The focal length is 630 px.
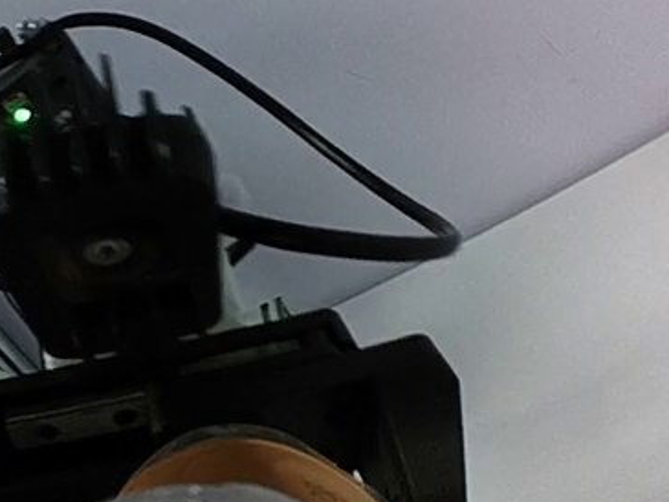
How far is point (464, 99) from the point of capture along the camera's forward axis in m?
0.636

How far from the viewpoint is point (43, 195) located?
0.236 feet

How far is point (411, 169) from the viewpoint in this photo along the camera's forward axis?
662mm

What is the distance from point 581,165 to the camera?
70.5 cm

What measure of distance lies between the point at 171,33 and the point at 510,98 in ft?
1.165

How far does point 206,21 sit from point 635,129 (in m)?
0.511

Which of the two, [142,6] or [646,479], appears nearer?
[646,479]

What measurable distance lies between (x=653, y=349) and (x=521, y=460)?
145mm

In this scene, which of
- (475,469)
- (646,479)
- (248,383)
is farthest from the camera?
(475,469)

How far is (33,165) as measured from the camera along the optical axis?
7.3cm

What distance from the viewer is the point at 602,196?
652 mm

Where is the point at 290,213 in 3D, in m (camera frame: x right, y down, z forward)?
(-0.046, -0.039, 0.657)

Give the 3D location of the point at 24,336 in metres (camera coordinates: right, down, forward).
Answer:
(-0.352, 0.100, 0.657)

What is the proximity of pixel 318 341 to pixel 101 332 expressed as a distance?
0.185ft

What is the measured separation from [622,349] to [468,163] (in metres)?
0.269

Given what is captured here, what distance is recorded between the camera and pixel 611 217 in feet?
2.036

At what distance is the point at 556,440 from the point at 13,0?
0.598 m

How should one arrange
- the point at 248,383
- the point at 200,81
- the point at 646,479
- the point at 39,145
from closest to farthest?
the point at 39,145, the point at 248,383, the point at 646,479, the point at 200,81

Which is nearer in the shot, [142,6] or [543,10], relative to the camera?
[142,6]

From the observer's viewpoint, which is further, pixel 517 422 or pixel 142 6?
pixel 142 6

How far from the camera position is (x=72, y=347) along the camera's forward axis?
0.342ft

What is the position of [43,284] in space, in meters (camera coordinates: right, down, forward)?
(-0.043, 0.005, 0.086)

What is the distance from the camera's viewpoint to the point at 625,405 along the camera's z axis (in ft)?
1.480
